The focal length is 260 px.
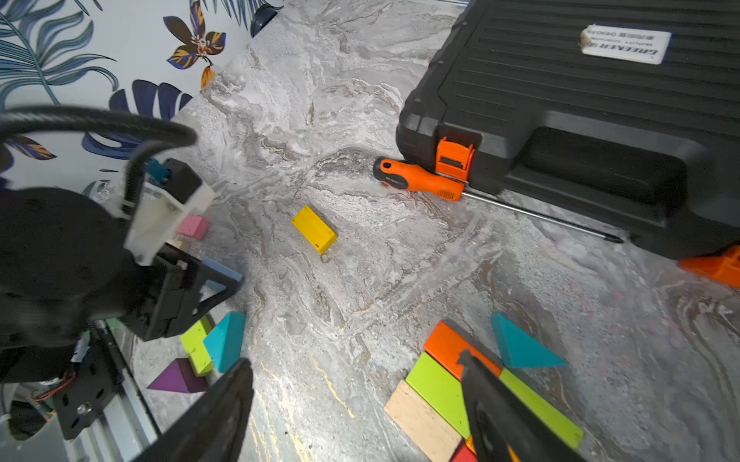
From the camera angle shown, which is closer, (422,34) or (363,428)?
(363,428)

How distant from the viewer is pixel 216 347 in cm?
27.6

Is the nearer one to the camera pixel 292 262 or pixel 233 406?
pixel 233 406

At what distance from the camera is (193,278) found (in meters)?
0.242

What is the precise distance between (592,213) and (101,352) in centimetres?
56.1

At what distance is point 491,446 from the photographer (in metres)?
0.085

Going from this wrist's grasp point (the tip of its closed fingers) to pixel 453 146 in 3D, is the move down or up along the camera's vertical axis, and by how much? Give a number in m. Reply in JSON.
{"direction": "up", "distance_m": 0.126}

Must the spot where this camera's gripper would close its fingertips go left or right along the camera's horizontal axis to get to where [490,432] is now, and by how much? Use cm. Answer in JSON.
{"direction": "right", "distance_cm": 4.3}

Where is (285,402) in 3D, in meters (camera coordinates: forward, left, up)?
(0.263, 0.074, -0.168)

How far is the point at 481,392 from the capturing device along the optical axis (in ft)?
0.293

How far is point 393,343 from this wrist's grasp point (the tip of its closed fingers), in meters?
0.181

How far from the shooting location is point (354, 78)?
442mm

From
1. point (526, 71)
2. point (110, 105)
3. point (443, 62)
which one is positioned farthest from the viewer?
point (110, 105)

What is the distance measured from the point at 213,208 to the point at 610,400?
0.489 metres

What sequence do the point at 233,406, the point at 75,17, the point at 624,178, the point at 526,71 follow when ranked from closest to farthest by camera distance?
the point at 233,406
the point at 624,178
the point at 526,71
the point at 75,17

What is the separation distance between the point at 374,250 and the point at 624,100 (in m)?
0.263

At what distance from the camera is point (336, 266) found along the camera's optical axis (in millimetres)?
310

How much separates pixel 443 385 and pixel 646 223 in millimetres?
208

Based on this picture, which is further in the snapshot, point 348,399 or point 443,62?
point 443,62

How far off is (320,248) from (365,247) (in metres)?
0.054

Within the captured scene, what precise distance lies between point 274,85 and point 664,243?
0.559 meters

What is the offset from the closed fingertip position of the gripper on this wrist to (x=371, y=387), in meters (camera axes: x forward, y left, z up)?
(0.155, -0.012, -0.096)

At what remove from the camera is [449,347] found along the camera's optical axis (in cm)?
23.6

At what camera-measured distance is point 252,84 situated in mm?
506

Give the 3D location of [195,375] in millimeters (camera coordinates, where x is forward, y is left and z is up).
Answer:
(283, 178, -153)

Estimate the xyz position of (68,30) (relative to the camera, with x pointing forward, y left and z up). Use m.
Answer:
(0.407, 0.458, 0.288)

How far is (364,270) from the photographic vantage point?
0.985ft
